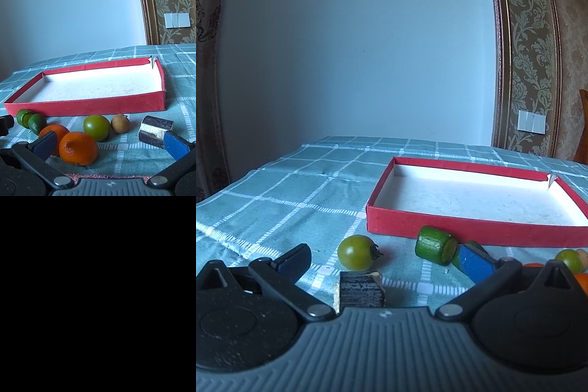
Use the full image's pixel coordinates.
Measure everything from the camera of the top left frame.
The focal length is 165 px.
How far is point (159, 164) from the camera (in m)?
0.159
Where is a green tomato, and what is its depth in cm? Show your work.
Position in the image: (96, 126)
Endpoints: (85, 118), (108, 135)
Size in pixels = √((108 − 85)² + (135 − 118)²) = 29 px
Actual size ≈ 3.6 cm
Depth = focal length × actual size / size in pixels = 165 × 3.6 / 29 = 20.5 cm
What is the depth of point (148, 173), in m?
0.151
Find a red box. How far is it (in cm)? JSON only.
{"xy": [86, 108], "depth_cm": 26.0}
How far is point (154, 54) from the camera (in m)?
0.537
